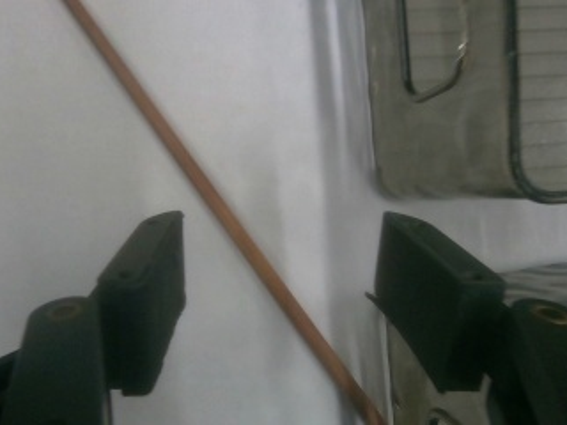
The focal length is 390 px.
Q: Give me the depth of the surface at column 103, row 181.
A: 0.145 metres from the camera.
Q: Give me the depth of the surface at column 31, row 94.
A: 0.139 metres from the camera.
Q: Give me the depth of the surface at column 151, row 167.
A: 0.150 metres from the camera.
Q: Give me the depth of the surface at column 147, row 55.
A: 0.149 metres from the camera.
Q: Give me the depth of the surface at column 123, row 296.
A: 0.065 metres from the camera.
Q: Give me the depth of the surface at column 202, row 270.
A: 0.155 metres from the camera.
